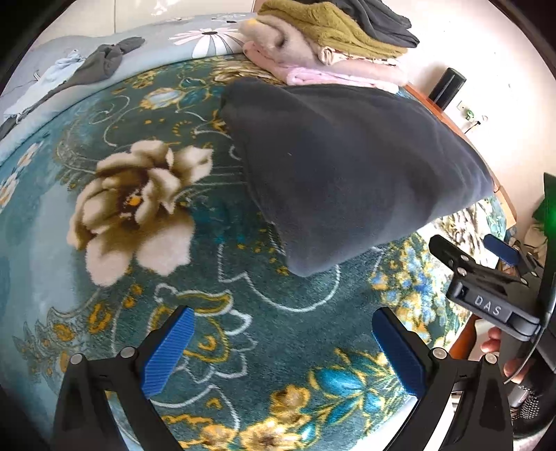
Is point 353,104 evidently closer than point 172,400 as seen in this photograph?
No

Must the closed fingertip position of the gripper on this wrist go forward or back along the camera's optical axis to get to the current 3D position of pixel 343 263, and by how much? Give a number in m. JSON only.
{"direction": "forward", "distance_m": 0.025}

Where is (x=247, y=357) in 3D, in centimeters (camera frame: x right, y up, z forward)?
(-1.8, -7.4, 11.6)

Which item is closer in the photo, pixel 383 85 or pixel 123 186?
pixel 123 186

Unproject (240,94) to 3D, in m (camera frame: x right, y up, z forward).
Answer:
(-0.036, 0.141, 0.171)

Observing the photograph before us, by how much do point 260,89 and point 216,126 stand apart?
6.3cm

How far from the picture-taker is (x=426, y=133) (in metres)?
0.199

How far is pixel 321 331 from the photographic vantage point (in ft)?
0.431

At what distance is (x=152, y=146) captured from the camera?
0.584 ft

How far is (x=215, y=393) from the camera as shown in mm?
102

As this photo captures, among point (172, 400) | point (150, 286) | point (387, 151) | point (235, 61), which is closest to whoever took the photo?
point (172, 400)

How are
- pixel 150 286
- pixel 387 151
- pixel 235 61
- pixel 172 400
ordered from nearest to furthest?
pixel 172 400 < pixel 150 286 < pixel 387 151 < pixel 235 61

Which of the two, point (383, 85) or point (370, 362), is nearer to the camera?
point (370, 362)

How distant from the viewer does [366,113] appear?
183 millimetres

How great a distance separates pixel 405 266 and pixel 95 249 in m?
0.266

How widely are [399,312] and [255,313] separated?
11.6cm

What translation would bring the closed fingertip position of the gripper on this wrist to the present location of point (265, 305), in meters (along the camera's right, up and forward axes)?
(-0.007, -0.008, 0.002)

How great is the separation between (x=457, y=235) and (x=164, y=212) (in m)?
0.341

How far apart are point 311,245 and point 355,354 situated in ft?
0.284

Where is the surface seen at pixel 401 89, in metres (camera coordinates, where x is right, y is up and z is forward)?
(0.350, 0.419, 0.409)

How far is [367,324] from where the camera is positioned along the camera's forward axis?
0.138 metres

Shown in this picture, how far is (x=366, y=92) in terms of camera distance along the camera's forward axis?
8.47 inches

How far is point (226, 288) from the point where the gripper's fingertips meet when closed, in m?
0.033

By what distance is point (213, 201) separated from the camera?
0.524 ft

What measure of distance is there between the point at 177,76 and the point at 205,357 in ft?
1.326

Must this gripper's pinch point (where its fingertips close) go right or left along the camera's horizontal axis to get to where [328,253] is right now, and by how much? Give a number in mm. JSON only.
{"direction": "right", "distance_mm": 30}

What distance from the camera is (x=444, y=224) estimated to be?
0.212 metres
